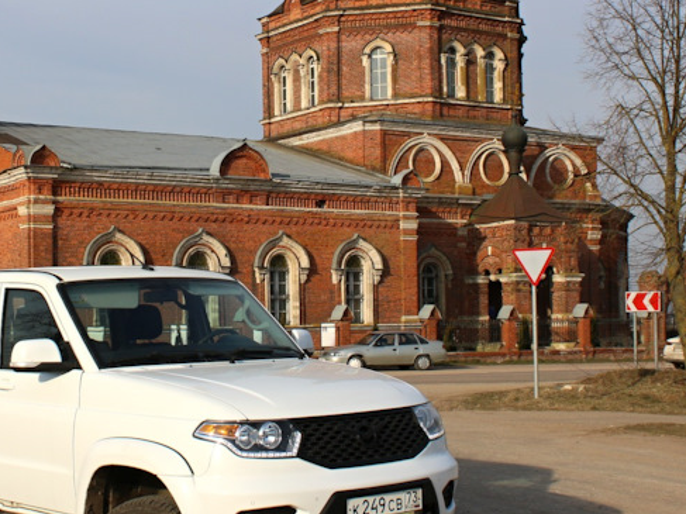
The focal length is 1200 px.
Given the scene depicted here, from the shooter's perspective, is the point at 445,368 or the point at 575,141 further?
the point at 575,141

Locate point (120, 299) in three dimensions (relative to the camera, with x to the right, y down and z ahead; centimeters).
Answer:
(-130, 25, 694)

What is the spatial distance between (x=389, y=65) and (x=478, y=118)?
3899mm

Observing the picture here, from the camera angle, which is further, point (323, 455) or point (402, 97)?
point (402, 97)

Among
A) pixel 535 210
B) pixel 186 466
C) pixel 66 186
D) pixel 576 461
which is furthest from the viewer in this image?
pixel 535 210

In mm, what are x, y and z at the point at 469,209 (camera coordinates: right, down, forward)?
(4471, -1704, 42643)

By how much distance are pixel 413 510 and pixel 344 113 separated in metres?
38.3

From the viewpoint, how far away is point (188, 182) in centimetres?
3502

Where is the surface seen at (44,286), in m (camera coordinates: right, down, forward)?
(-1.74, 0.17, 6.91)

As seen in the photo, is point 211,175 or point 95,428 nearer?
point 95,428

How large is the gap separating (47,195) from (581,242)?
2085 cm

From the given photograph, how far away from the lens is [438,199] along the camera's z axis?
137 ft

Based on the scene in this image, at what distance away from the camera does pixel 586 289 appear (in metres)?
45.2

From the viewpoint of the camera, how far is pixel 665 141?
23.3 meters

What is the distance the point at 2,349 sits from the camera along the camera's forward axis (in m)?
7.07

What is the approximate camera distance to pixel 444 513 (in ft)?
21.3

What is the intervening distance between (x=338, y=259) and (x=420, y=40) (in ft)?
32.3

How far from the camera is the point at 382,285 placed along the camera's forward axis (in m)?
39.1

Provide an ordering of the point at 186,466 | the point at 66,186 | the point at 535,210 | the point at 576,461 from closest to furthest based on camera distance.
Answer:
the point at 186,466 < the point at 576,461 < the point at 66,186 < the point at 535,210

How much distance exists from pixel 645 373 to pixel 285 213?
15973 millimetres

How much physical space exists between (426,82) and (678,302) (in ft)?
70.5

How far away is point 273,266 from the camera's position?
3725cm

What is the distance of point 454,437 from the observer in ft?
48.5
